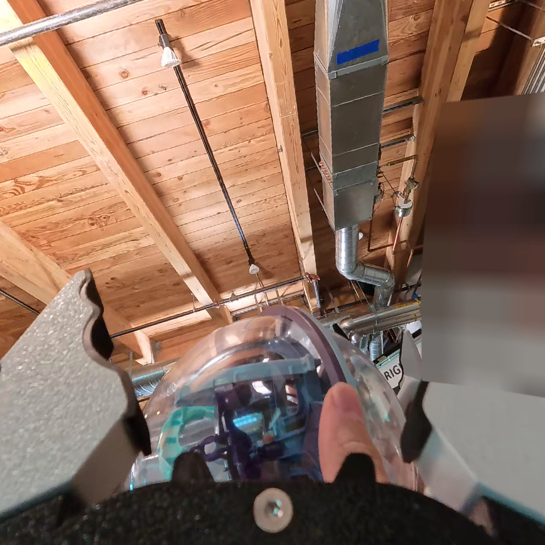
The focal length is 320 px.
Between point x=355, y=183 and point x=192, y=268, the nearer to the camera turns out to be point x=355, y=183.
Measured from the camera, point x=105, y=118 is 2.2 m away.
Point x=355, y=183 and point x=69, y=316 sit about 2.3 m from each other.
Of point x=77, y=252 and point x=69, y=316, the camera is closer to point x=69, y=316.
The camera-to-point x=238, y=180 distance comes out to 3.0 m.
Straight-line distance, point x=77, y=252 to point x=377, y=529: 3.7 m.
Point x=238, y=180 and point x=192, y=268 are 1.0 m apart.
